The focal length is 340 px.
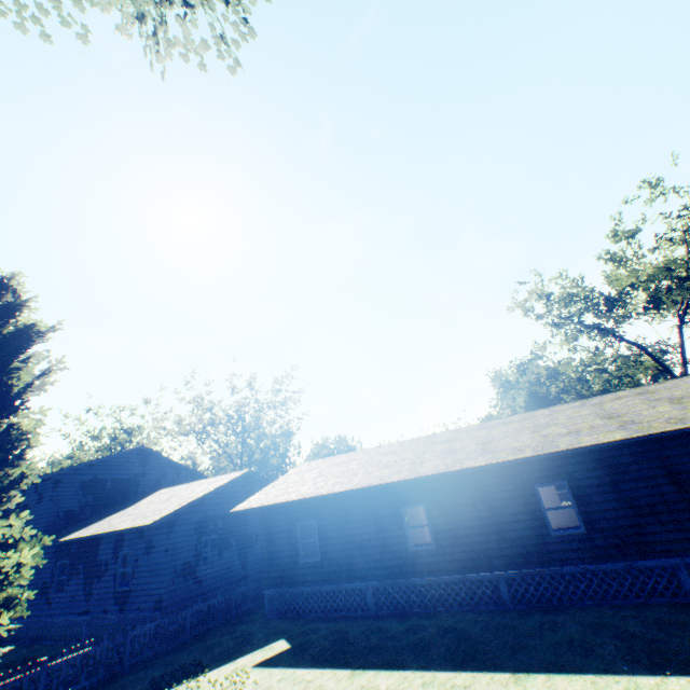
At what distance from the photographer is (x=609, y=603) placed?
1048 centimetres

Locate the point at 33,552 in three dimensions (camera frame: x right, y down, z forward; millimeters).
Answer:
(-10671, 7120, 11836)

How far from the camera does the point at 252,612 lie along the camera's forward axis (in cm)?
1639

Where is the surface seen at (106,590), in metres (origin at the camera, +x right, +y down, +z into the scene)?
(-11.22, 11.52, 16.20)

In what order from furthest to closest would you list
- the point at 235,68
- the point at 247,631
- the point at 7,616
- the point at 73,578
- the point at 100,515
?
the point at 100,515 → the point at 73,578 → the point at 235,68 → the point at 247,631 → the point at 7,616

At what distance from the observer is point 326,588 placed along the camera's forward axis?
14.1 metres

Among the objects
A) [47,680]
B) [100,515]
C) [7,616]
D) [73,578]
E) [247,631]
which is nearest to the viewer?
[47,680]

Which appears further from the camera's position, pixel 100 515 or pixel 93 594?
pixel 100 515

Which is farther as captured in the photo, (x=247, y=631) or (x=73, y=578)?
(x=73, y=578)

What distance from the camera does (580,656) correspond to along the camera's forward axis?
7965 mm

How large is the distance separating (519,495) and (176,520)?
1503cm

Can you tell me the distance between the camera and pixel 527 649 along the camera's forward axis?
28.4ft

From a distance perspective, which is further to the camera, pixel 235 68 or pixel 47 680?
pixel 235 68

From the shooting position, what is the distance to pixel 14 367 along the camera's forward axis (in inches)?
545

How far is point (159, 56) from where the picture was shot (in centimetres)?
1180

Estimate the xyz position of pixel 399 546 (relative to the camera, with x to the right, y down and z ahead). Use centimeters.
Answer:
(213, 788, 1352)

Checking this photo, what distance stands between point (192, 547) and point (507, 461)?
1491 cm

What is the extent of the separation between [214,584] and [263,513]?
14.8 ft

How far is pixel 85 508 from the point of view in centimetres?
2181

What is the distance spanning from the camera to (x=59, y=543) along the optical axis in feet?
61.4

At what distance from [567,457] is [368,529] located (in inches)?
317

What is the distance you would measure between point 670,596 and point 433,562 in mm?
6931

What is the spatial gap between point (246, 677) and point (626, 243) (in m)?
33.9
